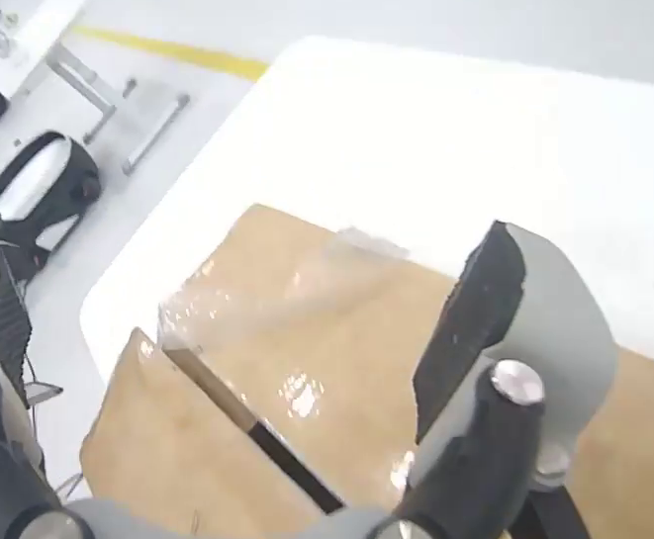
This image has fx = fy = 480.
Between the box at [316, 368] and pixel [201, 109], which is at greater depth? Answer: pixel [201, 109]
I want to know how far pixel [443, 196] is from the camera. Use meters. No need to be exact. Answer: 0.47
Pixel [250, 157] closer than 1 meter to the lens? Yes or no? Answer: Yes
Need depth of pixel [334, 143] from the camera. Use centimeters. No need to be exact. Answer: 58
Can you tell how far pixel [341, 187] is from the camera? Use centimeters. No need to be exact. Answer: 55
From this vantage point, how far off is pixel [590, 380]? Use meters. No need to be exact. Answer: 0.09
